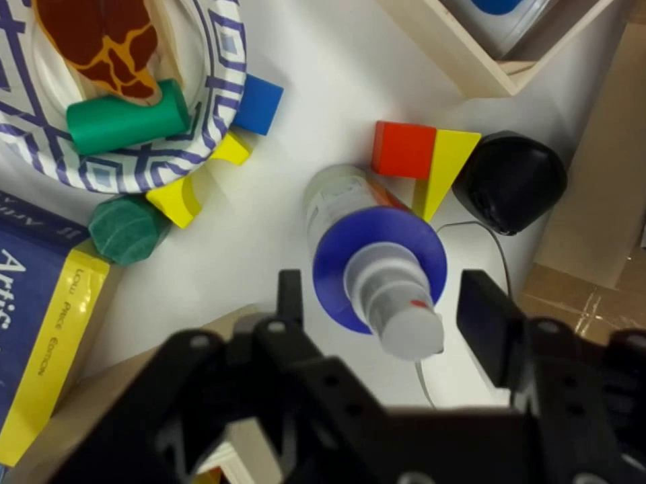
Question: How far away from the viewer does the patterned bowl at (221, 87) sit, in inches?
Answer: 10.0in.

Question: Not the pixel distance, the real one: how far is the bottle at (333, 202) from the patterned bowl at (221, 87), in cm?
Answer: 8.6cm.

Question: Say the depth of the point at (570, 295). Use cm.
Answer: 32.2cm.

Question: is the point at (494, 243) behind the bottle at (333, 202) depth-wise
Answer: Yes.

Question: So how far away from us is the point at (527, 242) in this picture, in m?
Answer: 0.333m.

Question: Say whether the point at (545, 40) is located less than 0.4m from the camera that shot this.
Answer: Yes.

